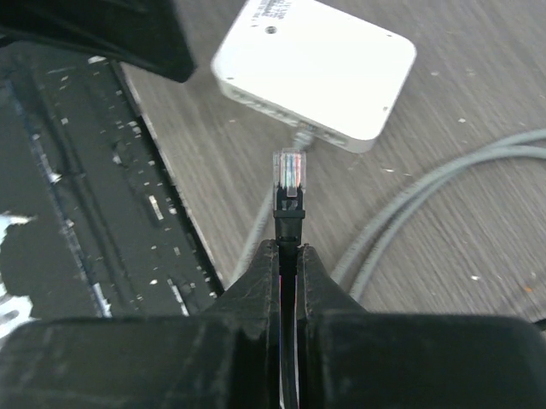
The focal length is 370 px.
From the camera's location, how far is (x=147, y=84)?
0.780 feet

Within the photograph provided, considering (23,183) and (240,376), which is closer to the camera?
(240,376)

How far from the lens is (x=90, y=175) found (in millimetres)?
227

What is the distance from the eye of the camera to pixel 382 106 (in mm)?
199

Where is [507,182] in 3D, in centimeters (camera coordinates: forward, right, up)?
(20.8, 13.9, 1.3)

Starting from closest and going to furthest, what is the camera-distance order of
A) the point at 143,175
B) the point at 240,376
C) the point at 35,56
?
the point at 240,376 < the point at 143,175 < the point at 35,56

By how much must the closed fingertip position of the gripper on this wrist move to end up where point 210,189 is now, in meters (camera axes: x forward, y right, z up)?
(0.072, -0.044, 0.029)

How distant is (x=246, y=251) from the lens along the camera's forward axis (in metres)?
0.208

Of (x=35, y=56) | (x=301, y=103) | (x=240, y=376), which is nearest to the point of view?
(x=240, y=376)

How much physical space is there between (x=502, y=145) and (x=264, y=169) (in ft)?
0.470

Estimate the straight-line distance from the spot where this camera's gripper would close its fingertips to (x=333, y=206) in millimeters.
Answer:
72

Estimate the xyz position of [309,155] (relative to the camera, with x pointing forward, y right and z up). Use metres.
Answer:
(0.220, 0.022, 0.029)

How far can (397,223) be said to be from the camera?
0.670ft

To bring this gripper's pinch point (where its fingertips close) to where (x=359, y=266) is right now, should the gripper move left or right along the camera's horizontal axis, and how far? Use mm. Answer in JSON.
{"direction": "right", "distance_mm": 41}

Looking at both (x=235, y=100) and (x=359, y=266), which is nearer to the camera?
(x=359, y=266)

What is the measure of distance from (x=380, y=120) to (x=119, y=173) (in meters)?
0.155

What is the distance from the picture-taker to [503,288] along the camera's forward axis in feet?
0.643

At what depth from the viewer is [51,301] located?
0.210 meters

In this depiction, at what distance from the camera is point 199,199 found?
22.0cm

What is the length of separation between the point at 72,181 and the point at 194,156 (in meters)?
0.074

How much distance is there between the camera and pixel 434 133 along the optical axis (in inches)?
8.55

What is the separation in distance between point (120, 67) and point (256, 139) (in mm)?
101

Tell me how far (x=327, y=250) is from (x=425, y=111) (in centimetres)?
10.5

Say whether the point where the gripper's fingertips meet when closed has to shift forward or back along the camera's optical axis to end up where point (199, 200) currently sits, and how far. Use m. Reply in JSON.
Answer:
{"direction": "forward", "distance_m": 0.071}

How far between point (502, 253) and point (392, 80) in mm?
116

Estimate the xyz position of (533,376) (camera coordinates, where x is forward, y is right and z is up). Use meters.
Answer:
(0.030, 0.022, -0.015)

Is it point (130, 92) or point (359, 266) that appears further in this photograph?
point (130, 92)
